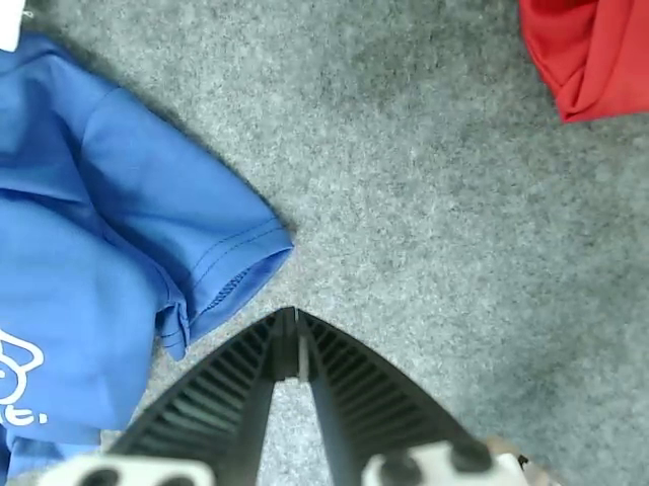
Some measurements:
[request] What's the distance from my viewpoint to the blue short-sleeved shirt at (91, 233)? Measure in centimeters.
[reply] Somewhere near 18.7 cm.
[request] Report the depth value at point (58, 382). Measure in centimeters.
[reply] It's roughly 20.3 cm from the lens.
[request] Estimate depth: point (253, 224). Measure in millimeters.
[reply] Close to 205 mm.
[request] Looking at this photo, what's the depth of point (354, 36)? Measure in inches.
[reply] Point (354, 36) sits about 7.5 in away.
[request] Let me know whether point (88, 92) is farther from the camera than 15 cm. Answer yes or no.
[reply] yes
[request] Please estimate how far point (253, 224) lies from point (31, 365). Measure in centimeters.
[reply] Roughly 11.3 cm in a straight line.
